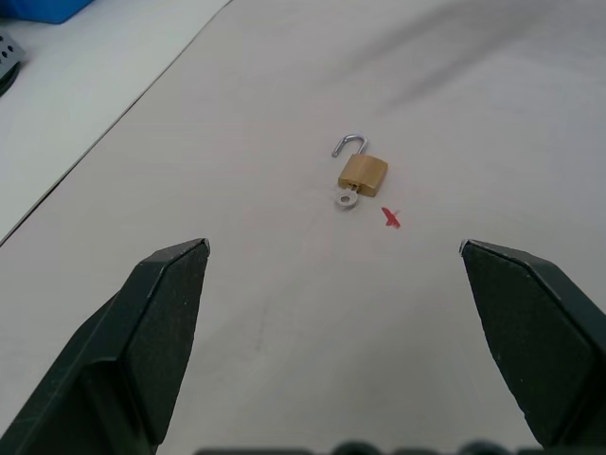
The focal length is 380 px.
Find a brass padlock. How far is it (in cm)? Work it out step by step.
Location: (365, 171)
Endpoints: (342, 171), (387, 166)
Apparent size = sqrt((387 - 342)^2 + (171 - 166)^2) = 45 px
Real size ≈ 2.8 cm
Distance from the camera = focal length * real size / apparent size = 380 * 2.8 / 45 = 23.6 cm
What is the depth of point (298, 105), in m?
0.276
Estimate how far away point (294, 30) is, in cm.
34.3
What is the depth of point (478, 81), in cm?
27.4
